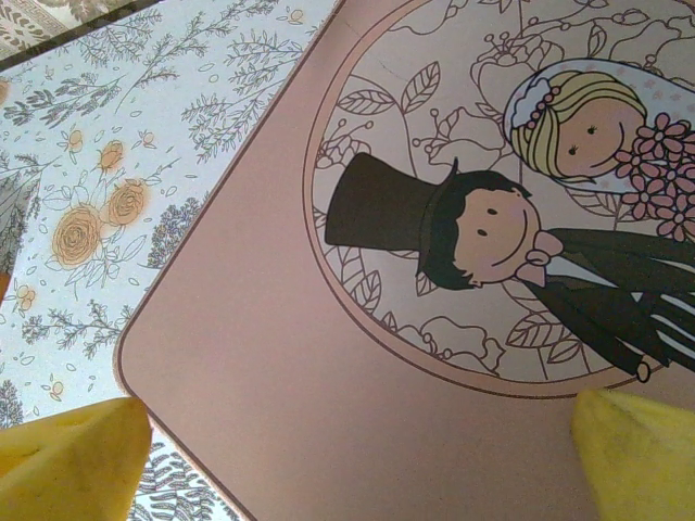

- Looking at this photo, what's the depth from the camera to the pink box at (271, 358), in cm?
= 11.7
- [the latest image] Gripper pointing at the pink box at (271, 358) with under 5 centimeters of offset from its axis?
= Yep
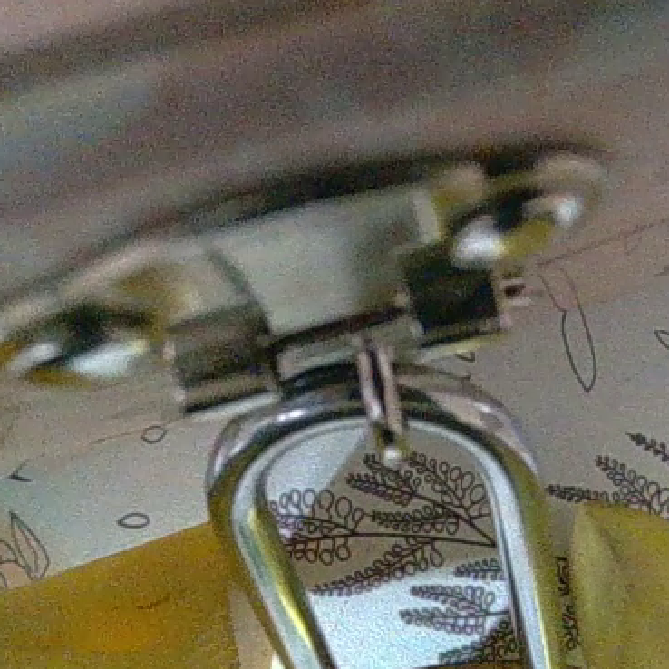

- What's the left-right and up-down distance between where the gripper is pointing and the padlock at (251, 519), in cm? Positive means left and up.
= (1.9, 1.7)
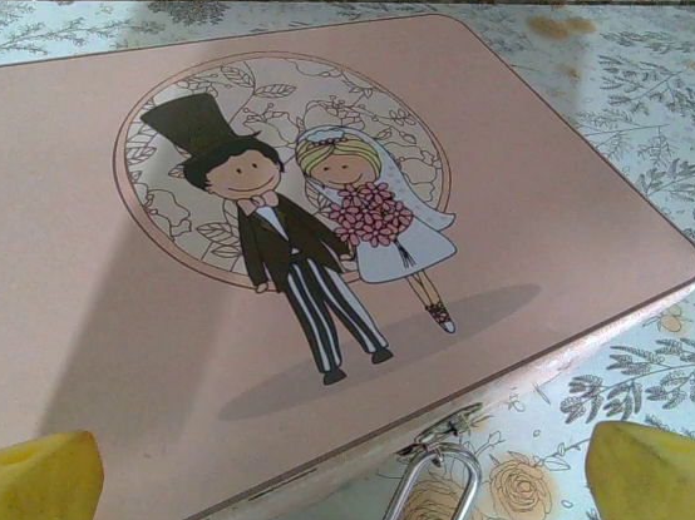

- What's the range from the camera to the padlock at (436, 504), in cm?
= 19.5
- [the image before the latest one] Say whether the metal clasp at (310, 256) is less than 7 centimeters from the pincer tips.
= Yep
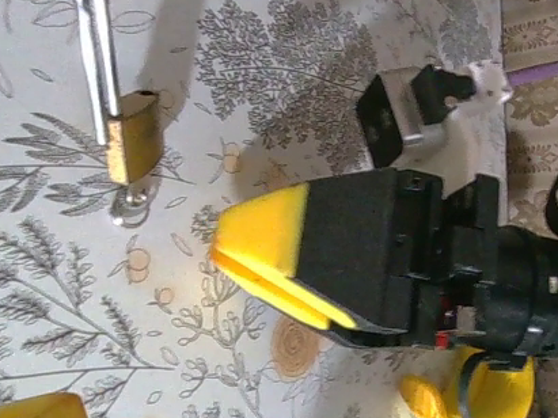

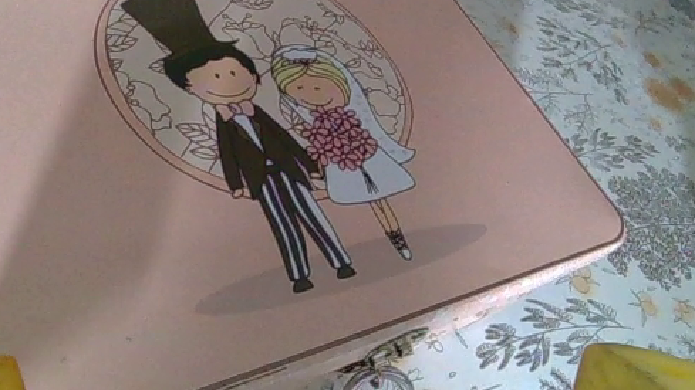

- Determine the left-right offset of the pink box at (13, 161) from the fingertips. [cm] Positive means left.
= 7.4
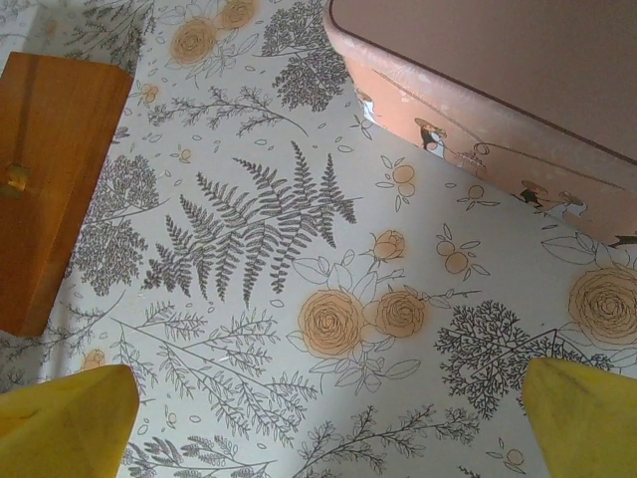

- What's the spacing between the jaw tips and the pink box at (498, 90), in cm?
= 12.2
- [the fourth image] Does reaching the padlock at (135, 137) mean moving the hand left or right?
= left
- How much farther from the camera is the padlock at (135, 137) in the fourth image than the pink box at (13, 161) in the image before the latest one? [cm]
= 4.4
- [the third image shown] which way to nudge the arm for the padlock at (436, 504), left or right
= right
